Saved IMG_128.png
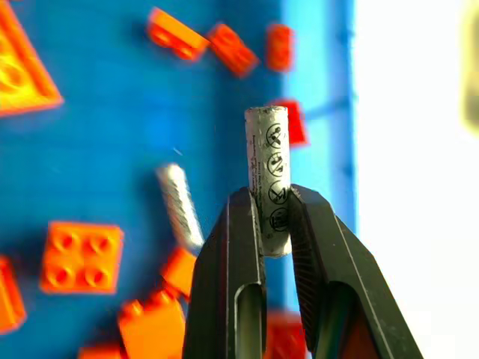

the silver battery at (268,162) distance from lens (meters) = 0.09
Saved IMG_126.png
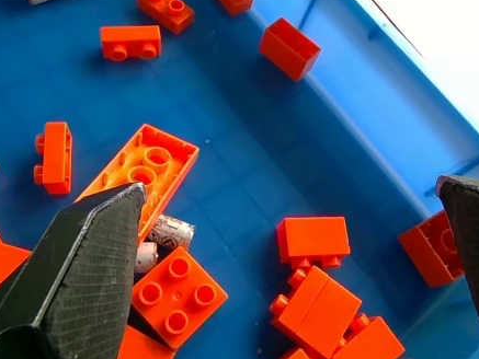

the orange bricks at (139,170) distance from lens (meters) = 0.18
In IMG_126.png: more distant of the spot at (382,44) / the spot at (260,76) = spot at (260,76)
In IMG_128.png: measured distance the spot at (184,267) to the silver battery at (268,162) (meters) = 0.09
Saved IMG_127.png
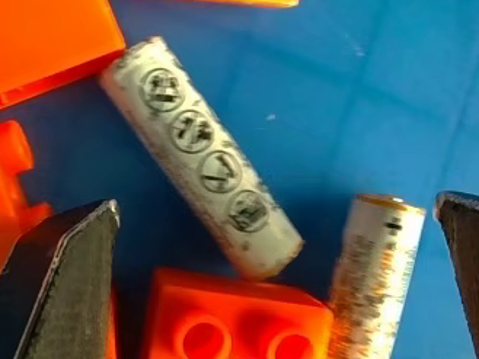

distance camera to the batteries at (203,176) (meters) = 0.10
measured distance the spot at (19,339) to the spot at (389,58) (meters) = 0.10
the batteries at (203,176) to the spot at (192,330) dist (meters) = 0.03
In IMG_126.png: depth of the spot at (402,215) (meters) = 0.22
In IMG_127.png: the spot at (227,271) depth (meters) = 0.12
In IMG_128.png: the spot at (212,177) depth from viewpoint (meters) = 0.18
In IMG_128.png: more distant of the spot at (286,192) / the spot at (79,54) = spot at (79,54)
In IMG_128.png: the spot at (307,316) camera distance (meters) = 0.07
